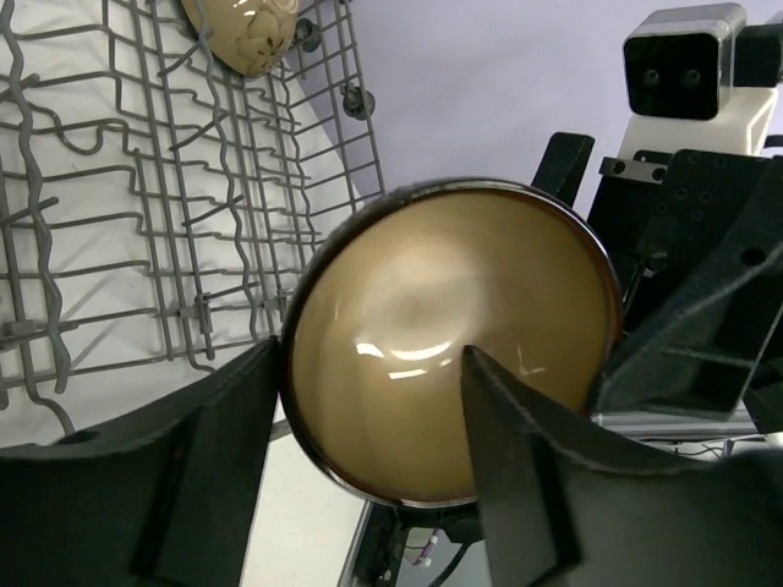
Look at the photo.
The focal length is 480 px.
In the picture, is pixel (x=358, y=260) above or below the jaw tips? above
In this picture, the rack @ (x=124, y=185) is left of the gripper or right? left
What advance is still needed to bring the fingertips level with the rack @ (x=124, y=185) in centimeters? about 18.2 centimeters
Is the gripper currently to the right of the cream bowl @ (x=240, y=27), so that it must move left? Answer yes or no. yes
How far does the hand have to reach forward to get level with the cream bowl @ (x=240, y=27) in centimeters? about 33.0 centimeters
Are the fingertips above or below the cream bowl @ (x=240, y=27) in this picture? below
